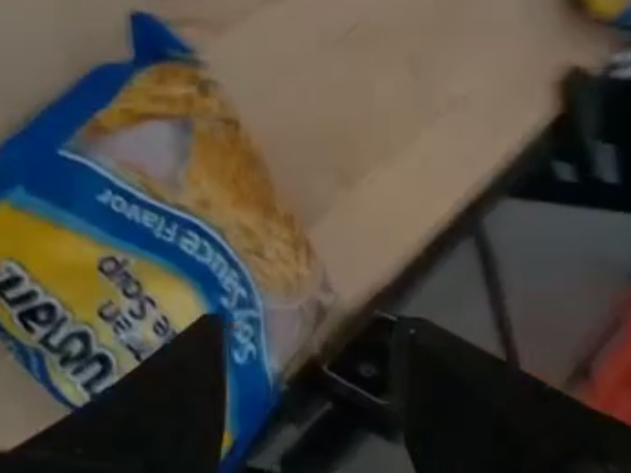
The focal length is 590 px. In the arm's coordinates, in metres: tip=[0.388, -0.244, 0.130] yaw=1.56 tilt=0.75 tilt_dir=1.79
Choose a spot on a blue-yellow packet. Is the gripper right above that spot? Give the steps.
Blue-yellow packet: at (112, 271)
Spot straight below the gripper: (96, 262)
Offset right in the picture ~ 0.005 m
Offset up in the picture ~ -0.003 m
Picture right, in the arm's axes = (cos(yaw), sin(yaw)) = (cos(1.56), sin(1.56)) = (0.011, 1.000)
Picture up, in the arm's axes = (-sin(yaw), cos(yaw)) = (-1.000, 0.011)
Move = offset right * picture right + offset up * picture up = 0.005 * (0.011, 1.000) + (-0.003) * (-1.000, 0.011) = (0.003, 0.005) m
Target = tip + move = (0.388, -0.244) + (0.003, 0.005) = (0.391, -0.239) m
Distance to move = sqrt(0.003**2 + 0.005**2) = 0.006 m
Lined up (within 0.02 m)? 0.006 < 0.02, so yes
